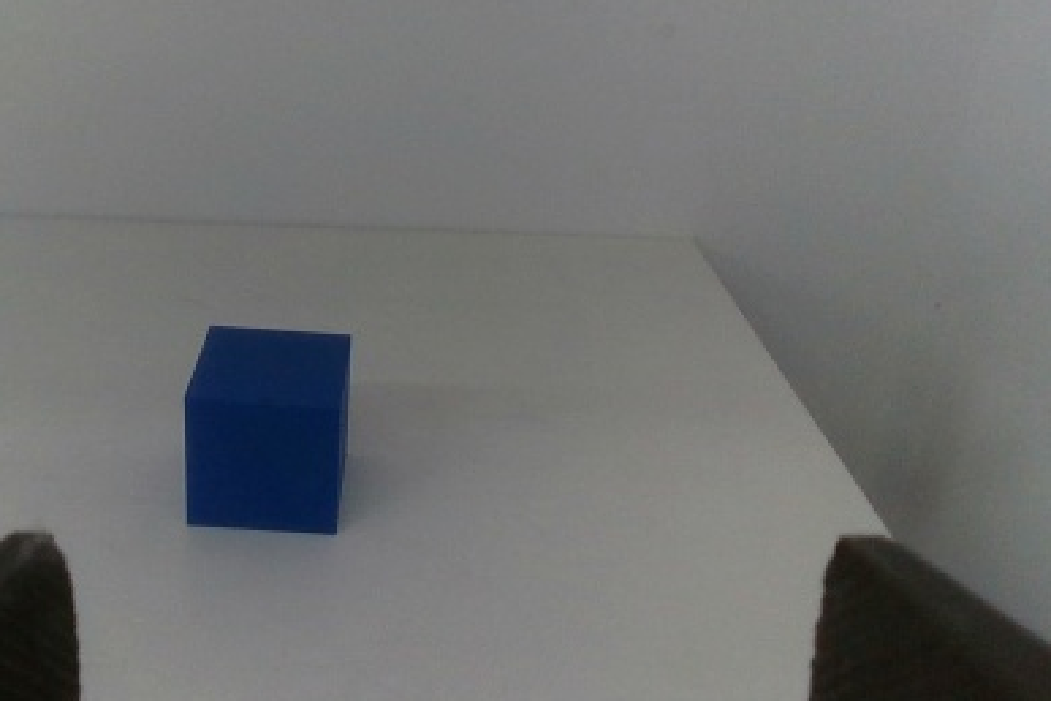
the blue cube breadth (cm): 5.2
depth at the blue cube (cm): 39.5
